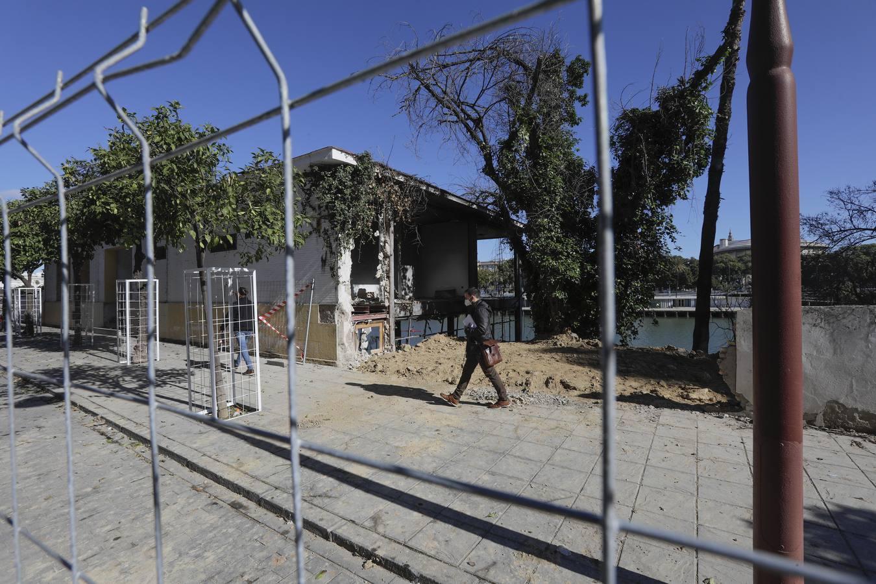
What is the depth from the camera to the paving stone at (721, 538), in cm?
316.8
